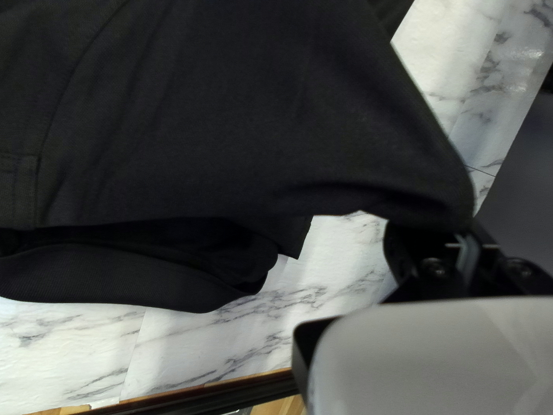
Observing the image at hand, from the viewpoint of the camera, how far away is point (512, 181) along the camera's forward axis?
0.57 metres

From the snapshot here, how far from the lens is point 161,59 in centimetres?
19.9

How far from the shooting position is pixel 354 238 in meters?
0.44

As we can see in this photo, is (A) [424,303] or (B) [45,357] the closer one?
(A) [424,303]

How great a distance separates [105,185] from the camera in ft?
0.67

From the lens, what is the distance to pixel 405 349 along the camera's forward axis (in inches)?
2.73

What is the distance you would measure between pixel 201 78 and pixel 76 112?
64 mm

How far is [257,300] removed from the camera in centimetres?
38.5

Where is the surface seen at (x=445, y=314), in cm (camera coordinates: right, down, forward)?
(3.1, 2.0, 7.6)

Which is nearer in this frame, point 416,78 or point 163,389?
point 163,389

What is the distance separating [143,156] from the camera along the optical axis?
200 millimetres

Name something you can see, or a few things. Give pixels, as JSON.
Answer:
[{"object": "shirt", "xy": [248, 115]}]

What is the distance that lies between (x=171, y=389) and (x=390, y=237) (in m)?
0.30

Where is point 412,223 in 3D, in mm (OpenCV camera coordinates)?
(46, 5, 138)

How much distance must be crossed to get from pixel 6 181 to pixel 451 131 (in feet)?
1.43

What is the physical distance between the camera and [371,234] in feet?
1.49

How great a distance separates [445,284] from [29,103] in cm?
19.7
